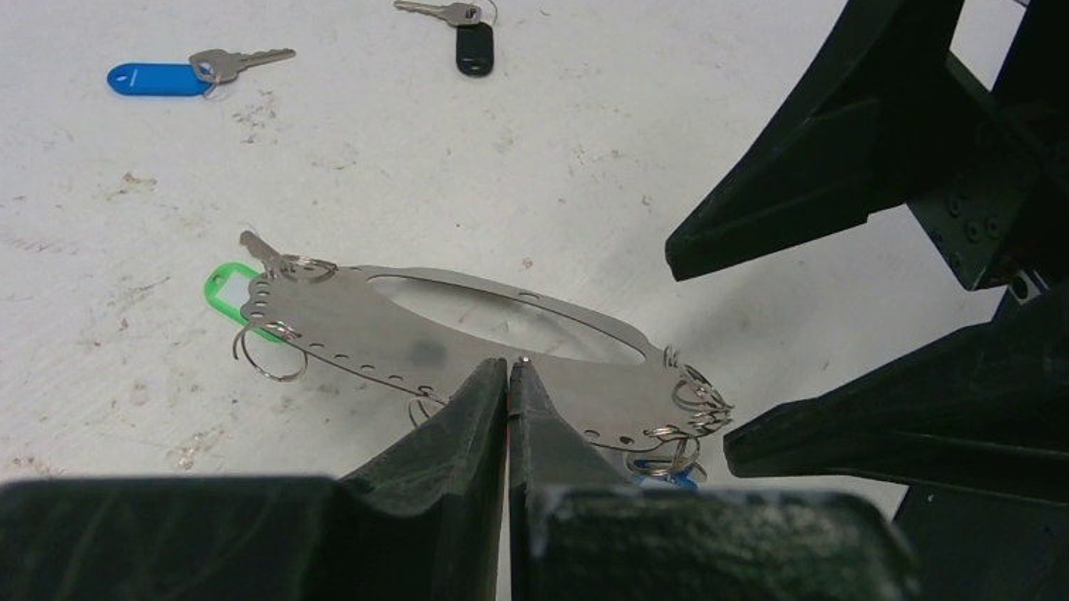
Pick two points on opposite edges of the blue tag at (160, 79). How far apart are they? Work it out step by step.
Real size ≈ 4.4 cm
Opposite edges: (108, 79), (199, 79)
Apparent size = 199 − 108 = 91 px
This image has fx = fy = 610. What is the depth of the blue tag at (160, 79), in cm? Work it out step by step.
Depth = focal length × real size ÷ apparent size = 610 × 4.4 ÷ 91 = 29.5 cm
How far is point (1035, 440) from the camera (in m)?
0.13
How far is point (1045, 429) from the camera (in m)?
0.13
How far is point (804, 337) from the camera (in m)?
0.29
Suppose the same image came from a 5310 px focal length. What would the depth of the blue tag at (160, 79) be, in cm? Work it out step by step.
Depth = focal length × real size ÷ apparent size = 5310 × 4.4 ÷ 91 = 256.7 cm
